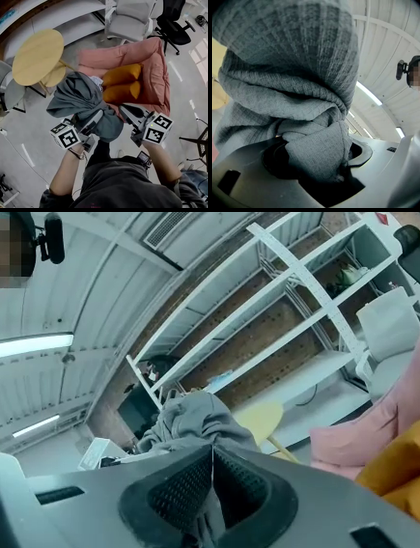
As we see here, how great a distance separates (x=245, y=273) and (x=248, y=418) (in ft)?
5.312

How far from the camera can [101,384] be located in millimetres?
3363

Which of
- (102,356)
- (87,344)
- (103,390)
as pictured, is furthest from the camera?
(103,390)

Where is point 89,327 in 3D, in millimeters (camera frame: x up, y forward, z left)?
(859, 1952, 2003)

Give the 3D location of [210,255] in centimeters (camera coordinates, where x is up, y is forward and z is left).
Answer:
(180.8, 174.1, 1.3)

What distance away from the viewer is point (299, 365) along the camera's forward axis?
1.682 m

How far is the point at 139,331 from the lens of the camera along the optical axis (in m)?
2.442

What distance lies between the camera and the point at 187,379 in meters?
2.356

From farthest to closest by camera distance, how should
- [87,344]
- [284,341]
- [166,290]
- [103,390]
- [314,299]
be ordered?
[103,390] > [87,344] > [166,290] > [314,299] > [284,341]

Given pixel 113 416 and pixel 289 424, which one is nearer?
pixel 289 424

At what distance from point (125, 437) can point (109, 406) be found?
3.094 feet

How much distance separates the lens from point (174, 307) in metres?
2.144

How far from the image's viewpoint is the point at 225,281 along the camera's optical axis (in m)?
1.400

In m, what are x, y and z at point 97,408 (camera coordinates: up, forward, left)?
(-0.893, 3.883, 3.511)

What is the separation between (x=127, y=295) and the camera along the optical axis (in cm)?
194.7

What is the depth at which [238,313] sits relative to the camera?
1179 millimetres

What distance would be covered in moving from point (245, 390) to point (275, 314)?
111.0cm

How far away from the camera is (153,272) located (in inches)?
72.89

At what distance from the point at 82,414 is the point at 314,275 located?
275.23 inches

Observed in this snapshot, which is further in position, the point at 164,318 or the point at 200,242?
the point at 164,318

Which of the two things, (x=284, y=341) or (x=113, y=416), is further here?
(x=113, y=416)

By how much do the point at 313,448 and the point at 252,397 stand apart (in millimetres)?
1410

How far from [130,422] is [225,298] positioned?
2.595m
